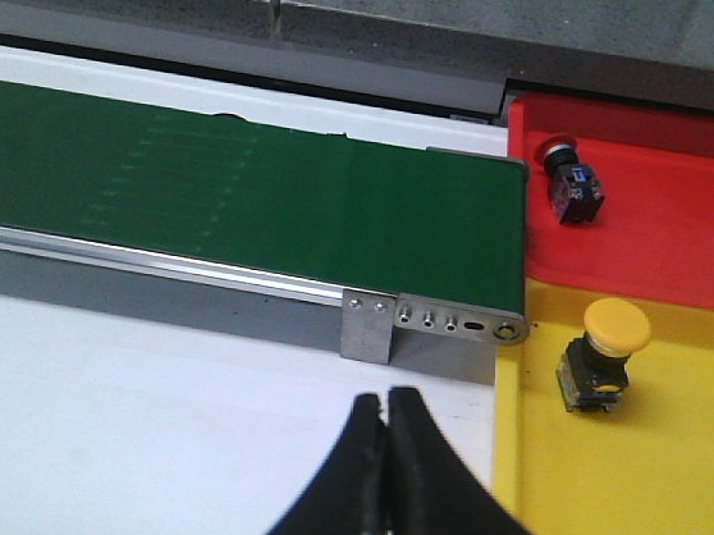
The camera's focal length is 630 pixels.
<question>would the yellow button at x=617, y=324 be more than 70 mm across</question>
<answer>nope</answer>
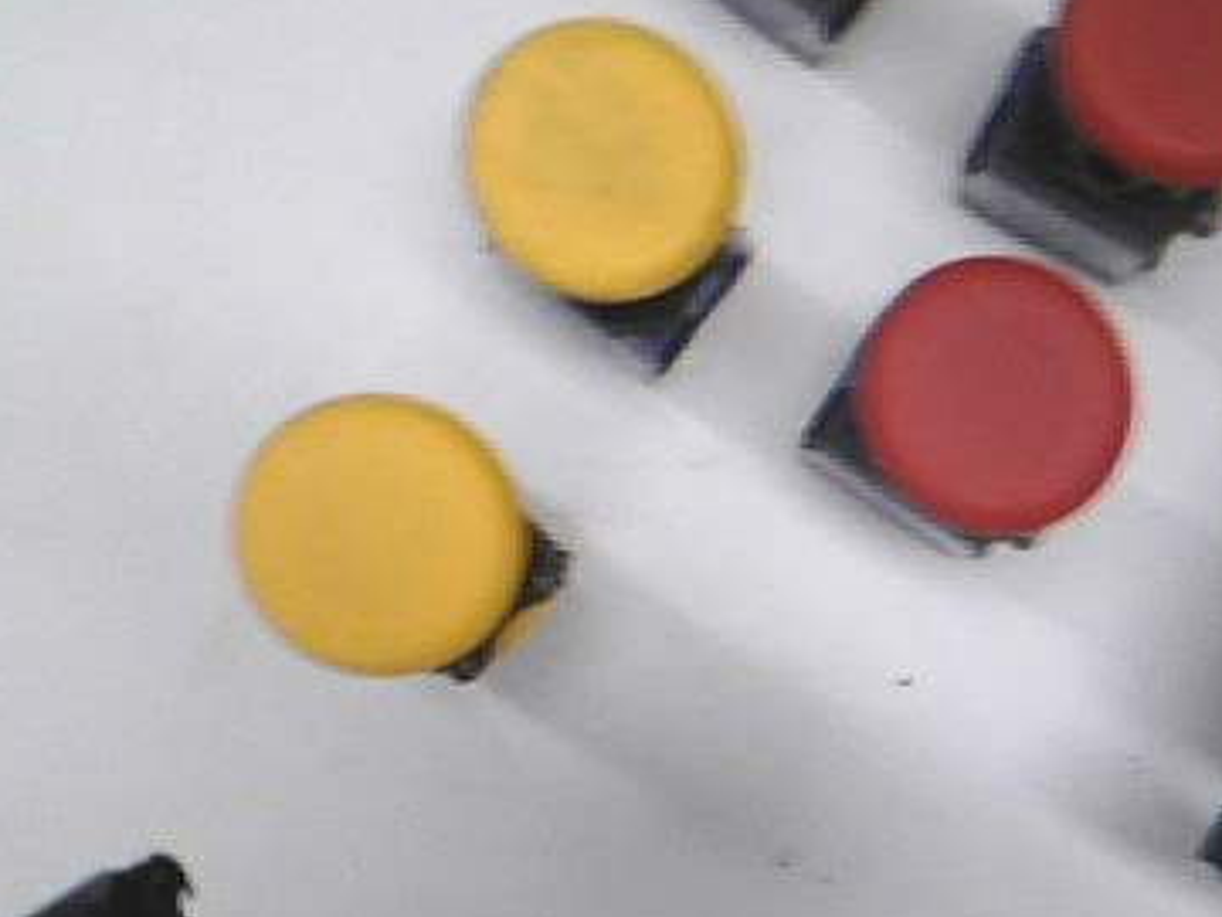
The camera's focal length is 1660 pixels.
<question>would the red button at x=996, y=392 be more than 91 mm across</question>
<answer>nope</answer>
